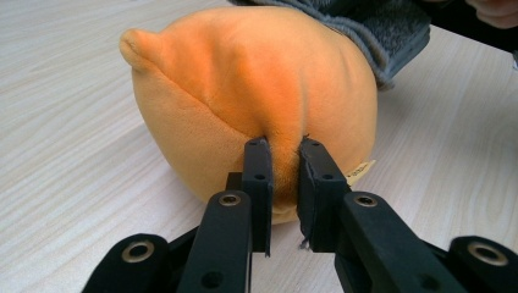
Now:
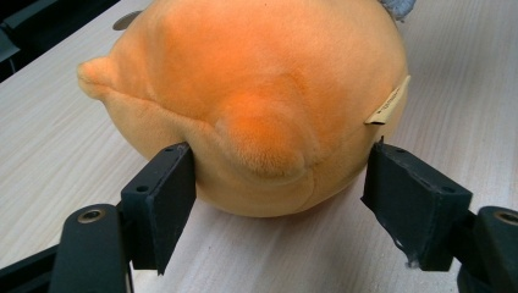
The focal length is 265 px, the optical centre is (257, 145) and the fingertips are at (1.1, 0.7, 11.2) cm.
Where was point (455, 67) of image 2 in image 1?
[397, 139]
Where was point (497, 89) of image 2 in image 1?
[419, 165]
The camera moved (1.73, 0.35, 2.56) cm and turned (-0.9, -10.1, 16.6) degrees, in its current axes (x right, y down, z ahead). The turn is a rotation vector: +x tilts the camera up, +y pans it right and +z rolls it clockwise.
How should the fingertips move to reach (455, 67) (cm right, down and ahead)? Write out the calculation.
Same point in image 1: (397, 139)
Lens distortion: small
Corrected for the turn = (397, 139) rotated by (0.9, 10.1, -16.6) degrees = (454, 82)
Disparity in y = 82 - 67 = 15 px
Pixels from centre = 82 - 145 = -63 px
Depth = (focal length · move down - pixels from centre · move ahead) / disparity = (265 · 0.35 - (-63) · 2.56) / 15 = (92.75 - (-161.28)) / 15 = 254.03 / 15 = 16.9 cm
Right of the camera = (x - centre x) · depth / focal length = (455 - 257) · 16.9 / 265 = 12.6 cm
Down from the camera = (y - centre y) · depth / focal length = (67 - 145) · 16.9 / 265 = -5.0 cm
Offset = (right, down, depth) - fingertips = (12.6, -5.0, 16.9) - (1.1, 0.7, 11.2) = (11.5, -5.7, 5.7) cm
Would closing now pinch that exact spot? no
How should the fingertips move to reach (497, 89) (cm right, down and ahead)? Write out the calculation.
Same point in image 1: (419, 165)
Lens distortion: small
Corrected for the turn = (419, 165) rotated by (0.9, 10.1, -16.6) degrees = (489, 102)
Disparity in y = 102 - 89 = 13 px
Pixels from centre = 102 - 145 = -43 px
Depth = (focal length · move down - pixels from centre · move ahead) / disparity = (265 · 0.35 - (-43) · 2.56) / 13 = (92.75 - (-110.08)) / 13 = 202.83 / 13 = 15.6 cm
Right of the camera ≈ 14.3 cm
Down from the camera ≈ -3.3 cm
Offset = (right, down, depth) - fingertips = (14.3, -3.3, 15.6) - (1.1, 0.7, 11.2) = (13.2, -4.0, 4.4) cm
Would closing now pinch that exact spot? no
